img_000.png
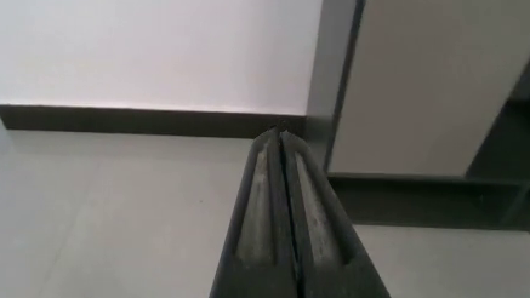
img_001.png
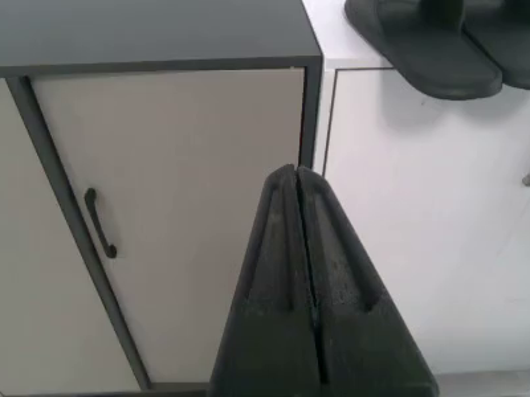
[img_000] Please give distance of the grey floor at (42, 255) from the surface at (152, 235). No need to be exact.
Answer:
Best guess: 17 centimetres.
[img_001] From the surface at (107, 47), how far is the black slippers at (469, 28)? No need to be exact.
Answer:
Around 25 centimetres, point to point.
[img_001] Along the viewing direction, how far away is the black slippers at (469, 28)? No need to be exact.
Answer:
About 29 centimetres.
